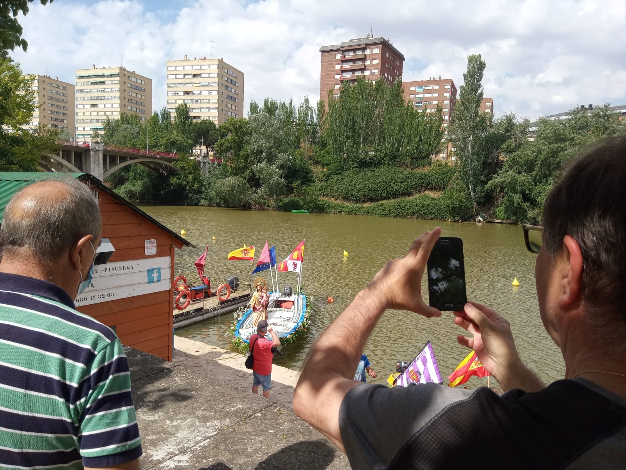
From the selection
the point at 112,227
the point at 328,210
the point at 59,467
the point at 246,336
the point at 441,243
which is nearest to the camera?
the point at 59,467

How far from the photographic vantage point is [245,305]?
1366cm

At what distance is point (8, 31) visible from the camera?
17.6 feet

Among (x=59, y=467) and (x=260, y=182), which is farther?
(x=260, y=182)

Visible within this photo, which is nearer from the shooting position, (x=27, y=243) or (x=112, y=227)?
(x=27, y=243)

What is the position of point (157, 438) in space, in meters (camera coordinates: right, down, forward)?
(-0.84, 1.10, 2.41)

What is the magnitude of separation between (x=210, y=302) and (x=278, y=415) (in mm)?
11252

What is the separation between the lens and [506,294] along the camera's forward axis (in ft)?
51.7

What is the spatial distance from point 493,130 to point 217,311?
34678mm

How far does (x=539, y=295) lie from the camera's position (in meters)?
0.97

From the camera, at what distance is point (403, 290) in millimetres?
1108

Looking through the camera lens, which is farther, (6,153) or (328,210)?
(328,210)

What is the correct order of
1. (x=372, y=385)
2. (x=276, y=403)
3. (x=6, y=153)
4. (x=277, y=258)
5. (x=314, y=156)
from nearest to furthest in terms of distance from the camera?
(x=372, y=385) → (x=276, y=403) → (x=6, y=153) → (x=277, y=258) → (x=314, y=156)

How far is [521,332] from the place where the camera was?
12.1 m

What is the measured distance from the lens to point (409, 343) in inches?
436

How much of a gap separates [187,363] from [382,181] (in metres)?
41.7

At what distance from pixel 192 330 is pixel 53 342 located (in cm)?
1137

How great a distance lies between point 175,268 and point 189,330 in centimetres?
700

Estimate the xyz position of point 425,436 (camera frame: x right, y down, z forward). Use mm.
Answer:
(192, 345, 760)

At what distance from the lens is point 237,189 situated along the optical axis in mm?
45688

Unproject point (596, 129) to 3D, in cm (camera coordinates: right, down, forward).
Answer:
(2089, -777, 3278)

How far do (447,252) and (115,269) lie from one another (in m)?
6.23

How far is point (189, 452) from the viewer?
2.26 m
